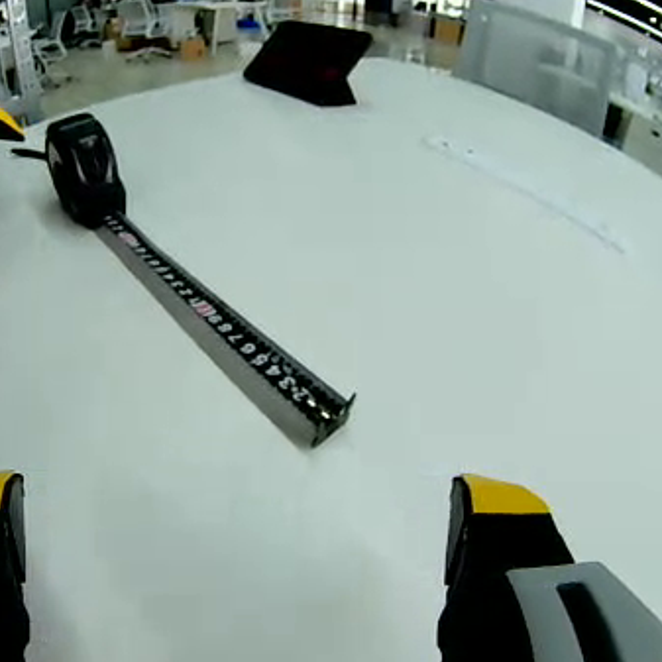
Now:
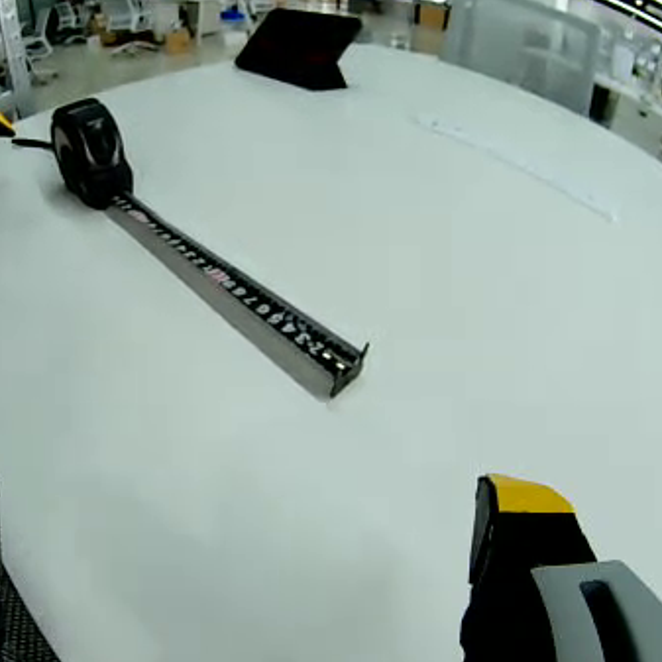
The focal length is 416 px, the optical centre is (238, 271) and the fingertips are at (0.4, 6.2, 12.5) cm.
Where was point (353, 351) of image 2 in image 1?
[339, 400]
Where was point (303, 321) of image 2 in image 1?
[289, 364]
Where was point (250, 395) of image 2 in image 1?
[229, 440]
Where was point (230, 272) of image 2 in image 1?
[217, 305]
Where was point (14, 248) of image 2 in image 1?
[3, 266]
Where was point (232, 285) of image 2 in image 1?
[218, 320]
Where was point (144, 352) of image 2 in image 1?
[123, 386]
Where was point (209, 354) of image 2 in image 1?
[189, 393]
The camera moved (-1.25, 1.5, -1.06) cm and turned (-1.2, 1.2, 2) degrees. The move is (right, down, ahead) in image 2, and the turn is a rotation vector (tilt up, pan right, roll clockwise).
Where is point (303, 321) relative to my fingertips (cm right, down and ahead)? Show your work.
Match in image 1: (289, 364)
Lens distortion: small
With the camera's turn undone = (289, 364) rotated by (1.2, -1.2, -2) degrees = (283, 353)
Shift in y = 353 - 321 = 32 px
Pixels from centre = 353 - 271 = 82 px
Depth = (focal length * move down - pixels from centre * move ahead) / shift = (416 * 1.5 - 82 * (-1.06)) / 32 = (624 - (-86.92)) / 32 = 710.92 / 32 = 22.2 cm
Right of the camera = (x - centre x) * depth / focal length = (303 - 238) * 22.2 / 416 = 3.5 cm
Down from the camera = (y - centre y) * depth / focal length = (321 - 271) * 22.2 / 416 = 2.7 cm
Offset = (right, down, depth) - fingertips = (3.5, 2.7, 22.2) - (0.4, 6.2, 12.5) = (3.1, -3.5, 9.7) cm
Is that point where the fingertips would close? no
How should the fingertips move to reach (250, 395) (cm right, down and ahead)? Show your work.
Match in image 1: (229, 440)
Lens distortion: too large to triangulate
Estimated depth: about 20.0 cm
Right of the camera: about 0.6 cm
Down from the camera: about 6.2 cm
Offset = (right, down, depth) - fingertips = (0.6, 6.2, 20.0) - (0.4, 6.2, 12.5) = (0.2, 0.0, 7.5) cm
Is that point where the fingertips would close? no
